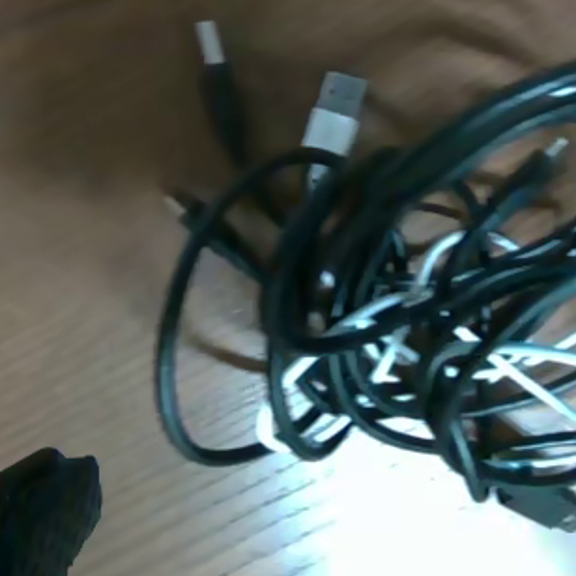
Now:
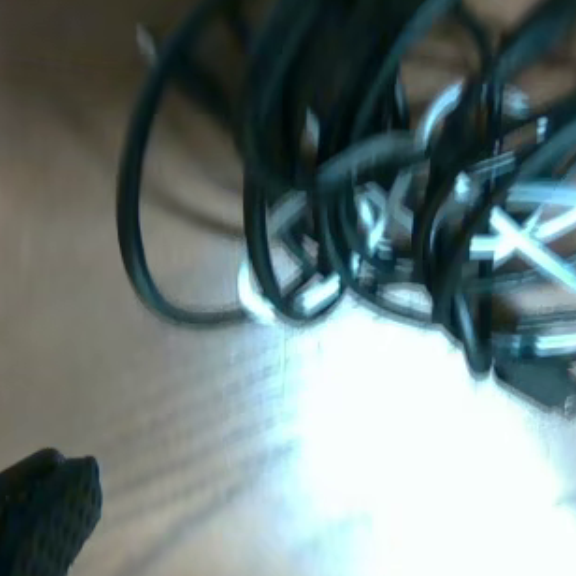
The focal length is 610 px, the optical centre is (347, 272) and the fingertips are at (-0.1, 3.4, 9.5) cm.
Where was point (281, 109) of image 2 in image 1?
[300, 271]
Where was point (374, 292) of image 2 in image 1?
[379, 420]
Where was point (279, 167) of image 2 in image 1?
[296, 329]
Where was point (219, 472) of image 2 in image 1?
out of view
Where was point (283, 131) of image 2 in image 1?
[300, 287]
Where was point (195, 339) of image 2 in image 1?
[215, 471]
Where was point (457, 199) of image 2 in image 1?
[454, 343]
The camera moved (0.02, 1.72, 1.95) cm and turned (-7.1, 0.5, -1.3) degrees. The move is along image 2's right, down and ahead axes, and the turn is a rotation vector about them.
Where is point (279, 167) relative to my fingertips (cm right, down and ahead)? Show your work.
Match in image 1: (296, 329)
Lens distortion: small
With the camera's turn undone = (296, 329) rotated by (7.1, -0.5, 1.3) degrees = (290, 252)
Parallax in y = 252 - 167 = 85 px
Pixels from centre = 252 - 272 = -20 px
Depth = (focal length * move down - pixels from centre * move ahead) / parallax = (610 * 1.72 - (-20) * 1.95) / 85 = (1049.2 - (-39)) / 85 = 1088.2 / 85 = 12.8 cm
Right of the camera = (x - centre x) * depth / focal length = (279 - 347) * 12.8 / 610 = -1.4 cm
Down from the camera = (y - centre y) * depth / focal length = (167 - 272) * 12.8 / 610 = -2.2 cm
From the fingertips = (right, down, depth) - fingertips = (-1.4, -2.2, 12.8) - (-0.1, 3.4, 9.5) = (-1.3, -5.6, 3.3) cm
Between the fingers? no
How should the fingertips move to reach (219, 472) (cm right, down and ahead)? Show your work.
Match in image 1: out of view, so can't triangulate
Depth: about 20.1 cm
Right of the camera = (x - centre x) * depth / focal length = (219 - 347) * 20.1 / 610 = -4.2 cm
Down from the camera = (y - centre y) * depth / focal length = (472 - 272) * 20.1 / 610 = 6.6 cm
From the fingertips = (right, down, depth) - fingertips = (-4.2, 6.6, 20.1) - (-0.1, 3.4, 9.5) = (-4.1, 3.2, 10.6) cm
Between the fingers? no
